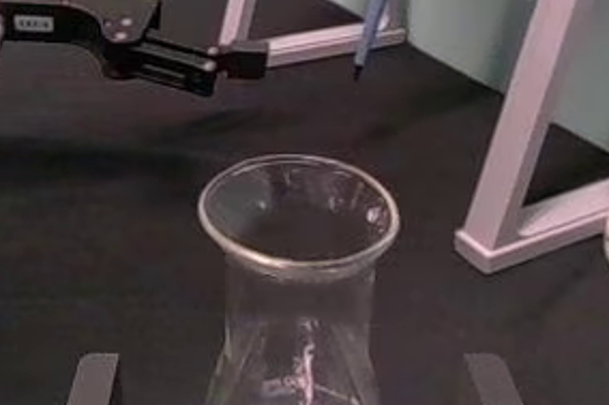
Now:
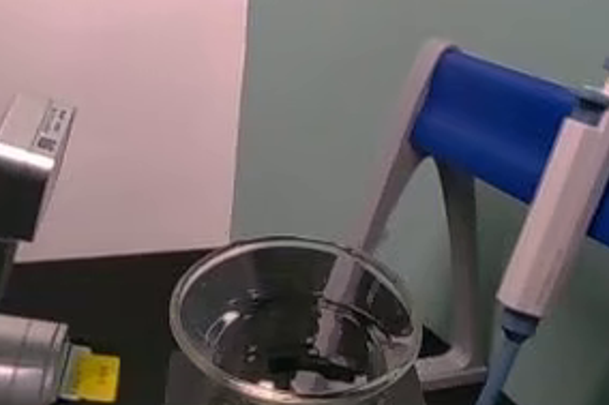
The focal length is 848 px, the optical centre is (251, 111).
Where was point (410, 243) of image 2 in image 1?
out of view
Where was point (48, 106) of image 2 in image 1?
out of view
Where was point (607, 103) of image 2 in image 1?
out of view
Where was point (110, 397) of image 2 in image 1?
out of view
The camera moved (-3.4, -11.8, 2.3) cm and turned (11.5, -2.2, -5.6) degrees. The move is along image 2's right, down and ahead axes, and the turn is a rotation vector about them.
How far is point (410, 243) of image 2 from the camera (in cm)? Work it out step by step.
In image 1: out of view, so can't triangulate
Depth ≈ 78.1 cm
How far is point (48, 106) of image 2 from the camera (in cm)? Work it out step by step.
In image 1: out of view, so can't triangulate
Depth ≈ 31.3 cm
